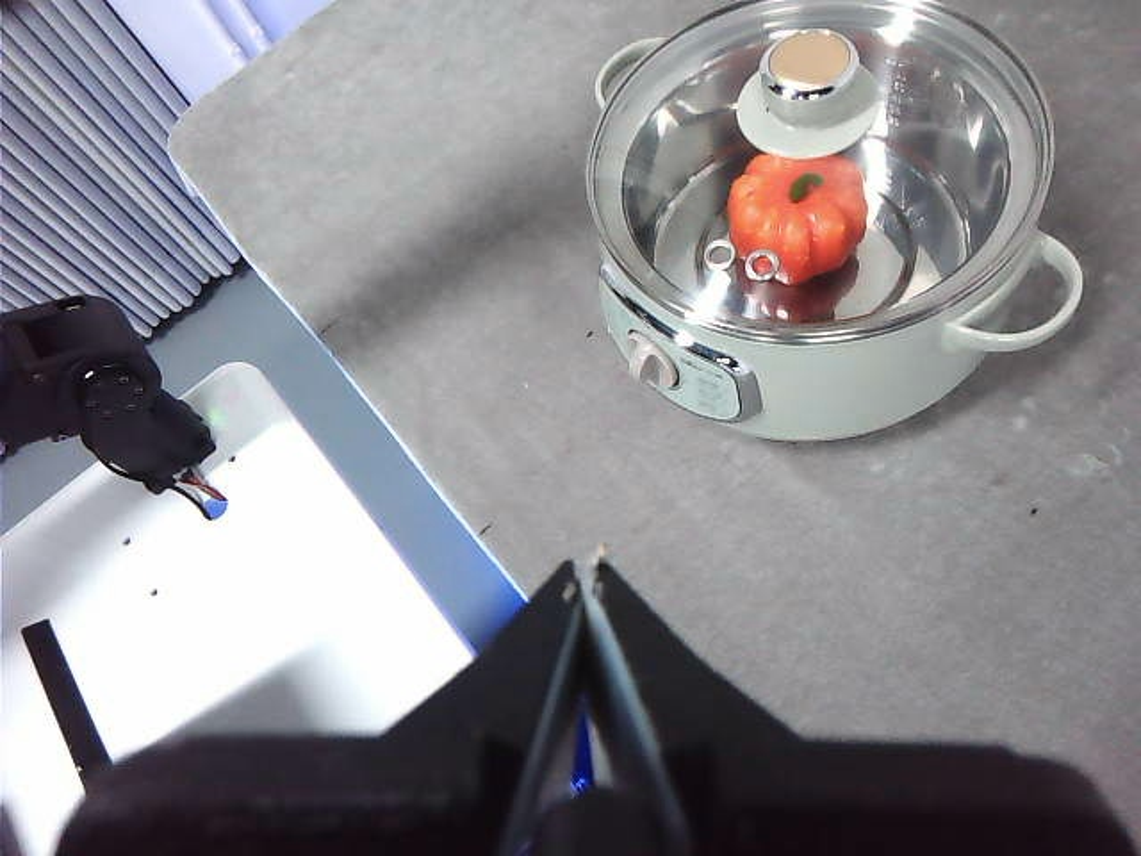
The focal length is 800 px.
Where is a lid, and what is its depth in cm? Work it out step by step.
Location: (838, 145)
Edge pixels: (589, 170), (1050, 170)
Size in the image = 1050 - 589 = 461 px
Physical size ~ 23.9 cm
Depth = focal length * physical size / size in the image = 800 * 23.9 / 461 = 41.5 cm
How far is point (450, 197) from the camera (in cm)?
65.2
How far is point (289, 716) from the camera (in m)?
0.50
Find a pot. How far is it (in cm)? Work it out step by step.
Location: (838, 366)
Edge pixels: (599, 258), (1052, 168)
Size in the image = sqrt((1052 - 599)**2 + (258 - 168)**2) = 462 px
Physical size ~ 23.0 cm
Depth = focal length * physical size / size in the image = 800 * 23.0 / 462 = 39.8 cm
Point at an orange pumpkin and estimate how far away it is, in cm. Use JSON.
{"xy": [797, 213], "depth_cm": 45.8}
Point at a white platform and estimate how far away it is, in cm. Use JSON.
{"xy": [198, 609], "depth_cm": 53.9}
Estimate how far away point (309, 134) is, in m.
0.72
